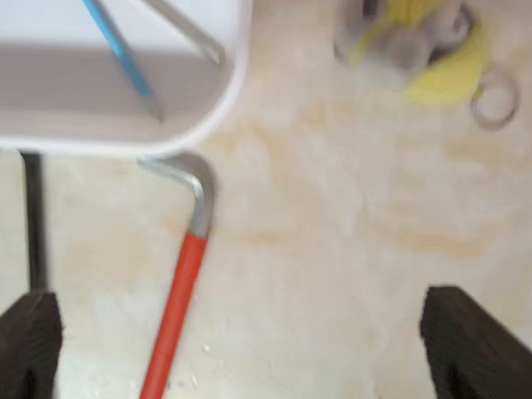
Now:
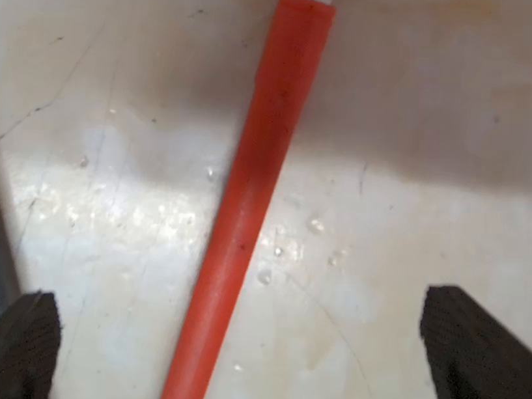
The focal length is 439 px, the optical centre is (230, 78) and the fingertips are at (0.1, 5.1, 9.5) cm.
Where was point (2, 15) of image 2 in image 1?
[66, 239]
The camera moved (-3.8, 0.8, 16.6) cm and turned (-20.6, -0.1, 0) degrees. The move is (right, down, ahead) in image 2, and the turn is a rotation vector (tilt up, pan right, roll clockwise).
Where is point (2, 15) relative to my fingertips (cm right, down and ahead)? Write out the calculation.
Same point in image 1: (66, 239)
Lens distortion: small
Without the rotation = (66, 239) rotated by (20.6, 0.1, 0) degrees = (77, 74)
Shift in x = 77 - 2 = 75 px
Pixels from centre = 77 - 230 = -153 px
Depth = (focal length × move right - pixels from centre × move ahead) / shift = (439 × (-3.8) - (-153) × 16.6) / 75 = (-1668.2 - (-2539.8)) / 75 = 871.6 / 75 = 11.6 cm
Right of the camera = (x - centre x) × depth / focal length = (2 - 230) × 11.6 / 439 = -6.0 cm
Down from the camera = (y - centre y) × depth / focal length = (15 - 78) × 11.6 / 439 = -1.7 cm
Offset = (right, down, depth) - fingertips = (-6.0, -1.7, 11.6) - (0.1, 5.1, 9.5) = (-6.1, -6.8, 2.1) cm
If I closed now, would that point be between the fingertips? no
